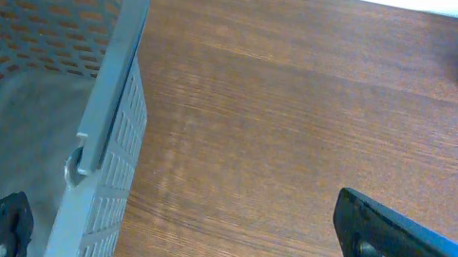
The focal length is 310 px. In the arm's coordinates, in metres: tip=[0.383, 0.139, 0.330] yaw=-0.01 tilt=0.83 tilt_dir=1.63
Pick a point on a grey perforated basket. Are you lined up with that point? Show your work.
Grey perforated basket: at (14, 3)
Where the gripper would land if it went straight down: (203, 216)
Error right in the picture ≈ -0.189 m
Error up in the picture ≈ 0.202 m
Picture right, in the arm's axes = (cos(yaw), sin(yaw)) = (cos(-0.01), sin(-0.01)) = (1.000, -0.010)
Picture up, in the arm's axes = (-sin(yaw), cos(yaw)) = (0.010, 1.000)
Move = error right × picture right + error up × picture up = -0.189 × (1.000, -0.010) + 0.202 × (0.010, 1.000) = (-0.187, 0.204) m
New position = tip + move = (0.383, 0.139) + (-0.187, 0.204) = (0.196, 0.343) m
Length of the move = √((-0.187)² + 0.204²) = 0.277 m
Lined up (within 0.02 m)? 0.277 ≥ 0.02, so no
